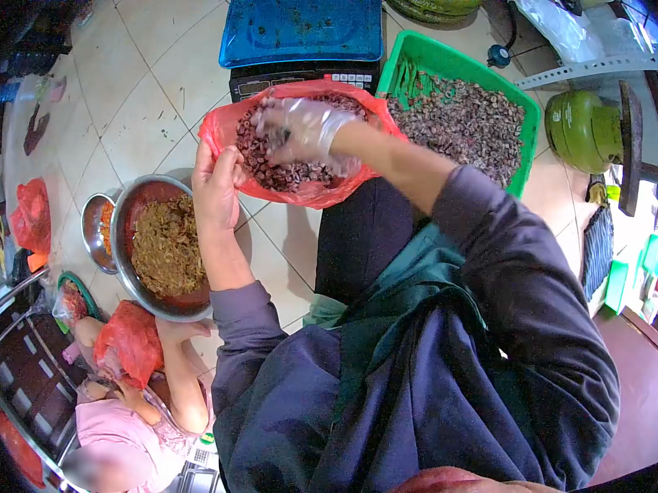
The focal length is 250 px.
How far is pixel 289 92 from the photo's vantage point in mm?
341

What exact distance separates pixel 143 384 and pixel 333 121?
946mm

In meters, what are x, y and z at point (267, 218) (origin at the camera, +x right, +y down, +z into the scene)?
(-0.153, -0.071, 0.613)

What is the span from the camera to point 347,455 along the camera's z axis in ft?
0.590

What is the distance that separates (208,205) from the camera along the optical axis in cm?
27.0

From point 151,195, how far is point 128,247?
177 mm

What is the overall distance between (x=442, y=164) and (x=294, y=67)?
1.296 feet

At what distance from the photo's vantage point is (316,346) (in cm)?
26.7

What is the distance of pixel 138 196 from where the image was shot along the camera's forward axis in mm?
532

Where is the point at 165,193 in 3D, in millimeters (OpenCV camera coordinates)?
(-388, -128, 500)

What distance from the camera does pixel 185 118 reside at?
0.541 meters

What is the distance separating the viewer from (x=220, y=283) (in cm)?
30.7

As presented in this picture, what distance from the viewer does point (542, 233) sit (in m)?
0.185

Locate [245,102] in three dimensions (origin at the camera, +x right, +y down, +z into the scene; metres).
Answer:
(-0.136, -0.230, 0.341)

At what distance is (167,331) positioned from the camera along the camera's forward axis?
0.646m
